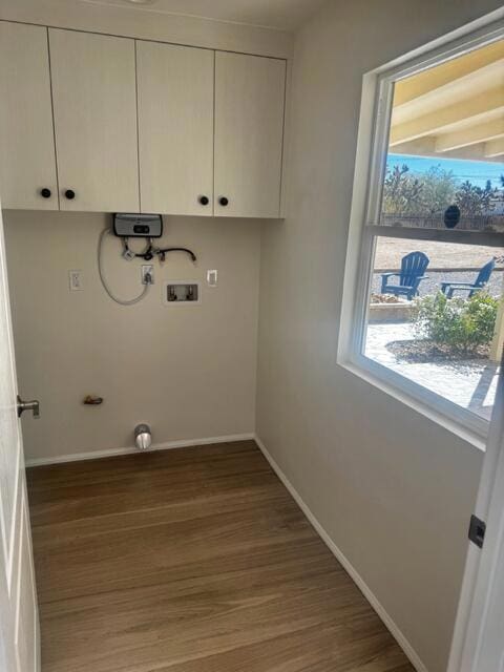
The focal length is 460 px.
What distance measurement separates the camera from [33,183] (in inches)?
87.7

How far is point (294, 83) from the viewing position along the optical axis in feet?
8.05

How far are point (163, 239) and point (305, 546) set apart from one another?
1.91 m

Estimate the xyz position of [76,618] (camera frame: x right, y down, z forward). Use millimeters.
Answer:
(-705, 1135, 1838)

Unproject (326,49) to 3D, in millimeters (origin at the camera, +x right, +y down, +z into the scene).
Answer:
(343, -1325, 2123)

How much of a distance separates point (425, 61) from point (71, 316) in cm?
221

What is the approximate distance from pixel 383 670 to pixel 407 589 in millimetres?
289

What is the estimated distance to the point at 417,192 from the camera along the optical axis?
170 centimetres

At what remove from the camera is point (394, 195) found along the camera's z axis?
1827mm

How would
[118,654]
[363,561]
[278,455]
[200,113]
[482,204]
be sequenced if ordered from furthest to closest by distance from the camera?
[278,455]
[200,113]
[363,561]
[118,654]
[482,204]

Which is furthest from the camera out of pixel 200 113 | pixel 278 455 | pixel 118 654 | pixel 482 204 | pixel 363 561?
pixel 278 455

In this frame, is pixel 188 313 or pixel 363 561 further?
pixel 188 313

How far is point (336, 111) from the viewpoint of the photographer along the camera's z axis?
2.07 meters

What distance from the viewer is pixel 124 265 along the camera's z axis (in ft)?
9.16

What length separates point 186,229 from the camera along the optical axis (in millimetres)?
2861

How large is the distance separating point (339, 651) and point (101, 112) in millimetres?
2586

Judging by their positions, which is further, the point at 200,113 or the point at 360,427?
the point at 200,113

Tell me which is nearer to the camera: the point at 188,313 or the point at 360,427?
the point at 360,427

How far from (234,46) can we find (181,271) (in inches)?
49.9

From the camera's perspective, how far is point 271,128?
8.29 ft

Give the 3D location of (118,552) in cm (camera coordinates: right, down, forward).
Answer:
(-64, 104, 220)

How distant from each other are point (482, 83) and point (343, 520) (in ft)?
5.99

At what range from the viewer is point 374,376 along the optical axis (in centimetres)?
196
